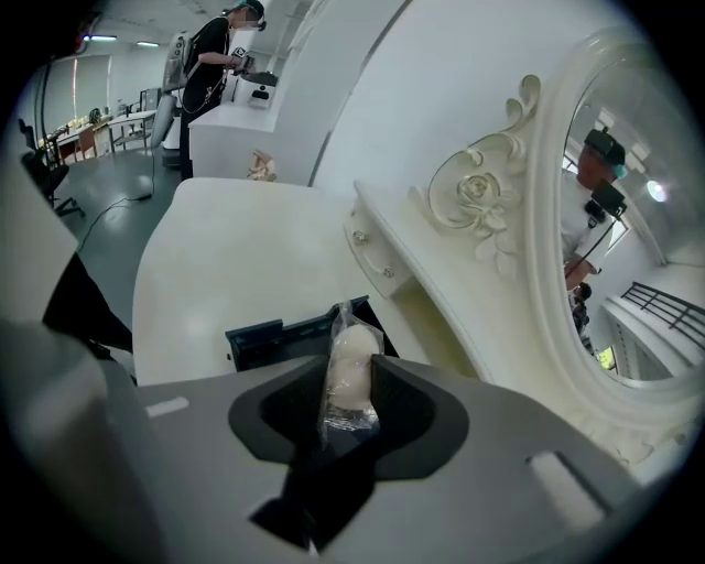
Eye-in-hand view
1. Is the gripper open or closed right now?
Closed on an object
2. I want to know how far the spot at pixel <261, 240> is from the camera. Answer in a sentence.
From the lens, the spot at pixel <261, 240> is about 22.6 centimetres away.
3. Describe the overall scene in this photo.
A gripper holds a pale item in clear plastic wrap above a white vanity table, near a dark tray. An ornate oval mirror on the right reflects a person wearing a cap. In the background, another person in dark clothes stands at a white counter in a bright room with desks and chairs.
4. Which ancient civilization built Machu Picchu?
The Inca
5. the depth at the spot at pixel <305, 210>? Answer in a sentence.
The distance from the camera to the spot at pixel <305, 210> is 31.0 centimetres.
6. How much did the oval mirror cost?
Can't tell from the photo.
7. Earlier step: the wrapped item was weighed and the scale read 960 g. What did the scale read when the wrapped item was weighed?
960 g
